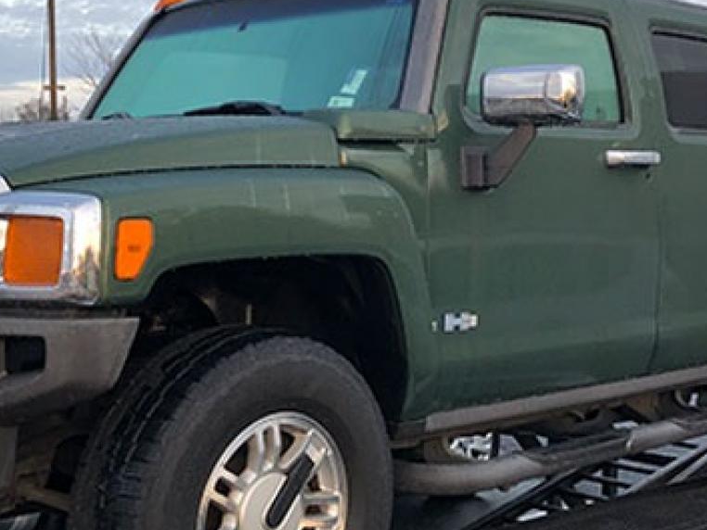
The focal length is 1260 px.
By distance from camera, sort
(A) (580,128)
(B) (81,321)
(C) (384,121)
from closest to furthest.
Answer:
1. (B) (81,321)
2. (C) (384,121)
3. (A) (580,128)

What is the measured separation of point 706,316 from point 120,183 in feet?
8.09

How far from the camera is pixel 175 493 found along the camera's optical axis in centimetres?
270

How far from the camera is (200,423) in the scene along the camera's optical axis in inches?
108

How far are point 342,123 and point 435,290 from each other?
1.74ft

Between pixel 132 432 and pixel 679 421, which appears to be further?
pixel 679 421

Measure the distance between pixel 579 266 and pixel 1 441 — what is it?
1.92m

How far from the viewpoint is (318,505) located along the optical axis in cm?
306

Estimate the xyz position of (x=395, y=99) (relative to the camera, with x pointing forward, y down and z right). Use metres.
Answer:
(3.50, -0.46, 0.12)

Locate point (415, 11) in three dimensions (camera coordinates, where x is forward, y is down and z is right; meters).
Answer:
(3.64, -0.73, 0.18)

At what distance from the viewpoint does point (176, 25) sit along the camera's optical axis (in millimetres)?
4441

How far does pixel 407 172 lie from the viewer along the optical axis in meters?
3.37

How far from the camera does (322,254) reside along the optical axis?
10.1 ft

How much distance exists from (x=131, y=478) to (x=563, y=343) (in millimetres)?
1642

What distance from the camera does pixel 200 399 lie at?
2752 millimetres

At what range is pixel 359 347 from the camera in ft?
11.4

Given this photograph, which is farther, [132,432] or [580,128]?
[580,128]

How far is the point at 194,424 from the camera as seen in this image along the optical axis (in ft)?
8.94

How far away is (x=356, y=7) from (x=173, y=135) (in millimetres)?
1081

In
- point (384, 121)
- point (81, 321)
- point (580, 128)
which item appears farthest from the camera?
point (580, 128)

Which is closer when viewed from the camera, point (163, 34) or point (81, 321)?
point (81, 321)

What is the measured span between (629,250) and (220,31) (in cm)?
152

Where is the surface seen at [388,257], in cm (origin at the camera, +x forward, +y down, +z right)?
(322, -2, 9)
